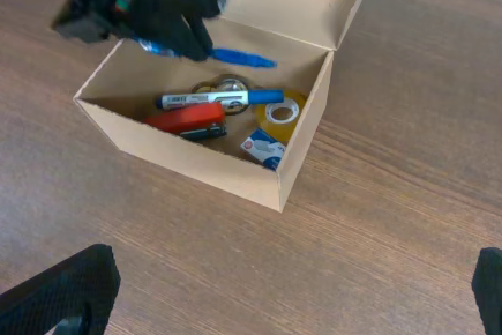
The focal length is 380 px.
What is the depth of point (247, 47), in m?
0.392
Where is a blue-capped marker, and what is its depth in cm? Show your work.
Location: (232, 98)
Endpoints: (156, 101), (283, 97)
Size in the image = √((283 - 156)² + (101 - 97)²) = 127 px
True size ≈ 13.8 cm
Depth = focal length · true size / size in the image = 380 · 13.8 / 127 = 41.3 cm
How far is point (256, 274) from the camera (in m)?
0.347
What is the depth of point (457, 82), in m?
0.456
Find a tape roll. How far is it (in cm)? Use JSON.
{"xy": [278, 116], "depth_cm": 41.2}
